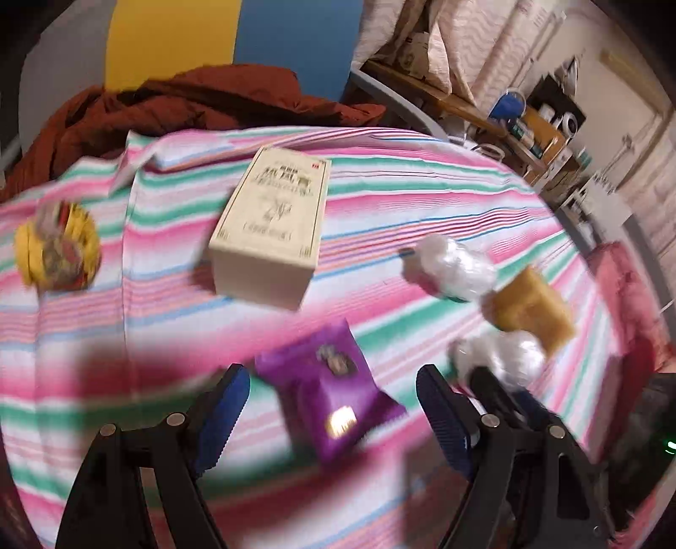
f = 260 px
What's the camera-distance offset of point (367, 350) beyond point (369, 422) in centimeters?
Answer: ~4.9 cm
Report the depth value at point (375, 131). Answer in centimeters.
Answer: ~26.1 cm
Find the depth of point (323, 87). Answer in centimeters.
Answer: ~62.4 cm
